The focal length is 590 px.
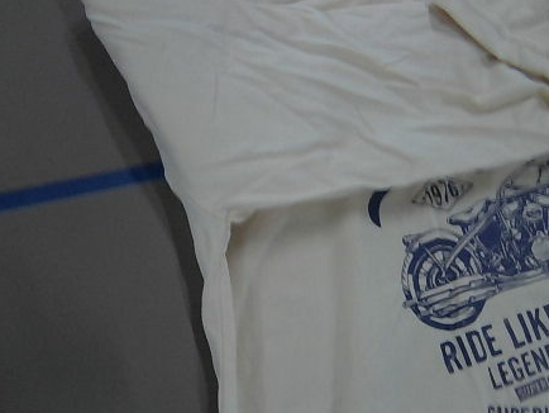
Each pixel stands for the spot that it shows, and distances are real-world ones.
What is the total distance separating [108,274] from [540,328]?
23.3 cm

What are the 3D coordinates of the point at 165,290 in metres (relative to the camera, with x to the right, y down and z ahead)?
(-0.055, 0.043, 0.296)

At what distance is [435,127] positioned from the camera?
1.153ft

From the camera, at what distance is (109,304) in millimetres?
289

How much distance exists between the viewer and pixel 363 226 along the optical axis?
325 millimetres

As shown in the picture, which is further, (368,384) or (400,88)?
(400,88)

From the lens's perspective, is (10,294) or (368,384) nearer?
(10,294)

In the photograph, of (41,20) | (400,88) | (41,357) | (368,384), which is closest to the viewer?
(41,357)

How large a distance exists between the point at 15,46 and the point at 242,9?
13.0 centimetres

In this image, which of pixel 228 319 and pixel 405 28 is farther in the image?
pixel 405 28

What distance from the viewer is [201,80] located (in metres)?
0.331

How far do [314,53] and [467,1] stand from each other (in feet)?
0.370

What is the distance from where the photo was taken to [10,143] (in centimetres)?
30.1

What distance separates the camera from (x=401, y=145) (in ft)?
1.128

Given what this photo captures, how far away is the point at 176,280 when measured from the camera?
0.299 meters

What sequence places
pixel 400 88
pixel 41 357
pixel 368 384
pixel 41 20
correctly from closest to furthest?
pixel 41 357, pixel 368 384, pixel 41 20, pixel 400 88

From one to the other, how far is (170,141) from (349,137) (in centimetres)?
10.2

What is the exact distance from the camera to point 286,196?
1.057ft

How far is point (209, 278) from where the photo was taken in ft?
0.982

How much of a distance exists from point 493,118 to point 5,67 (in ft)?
0.925

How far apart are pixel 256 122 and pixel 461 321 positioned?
0.154 meters

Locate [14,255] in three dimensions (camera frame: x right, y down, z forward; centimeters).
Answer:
(-12.9, 2.4, 28.6)

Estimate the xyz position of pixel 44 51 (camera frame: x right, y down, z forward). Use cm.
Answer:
(-12.6, -8.5, 31.8)
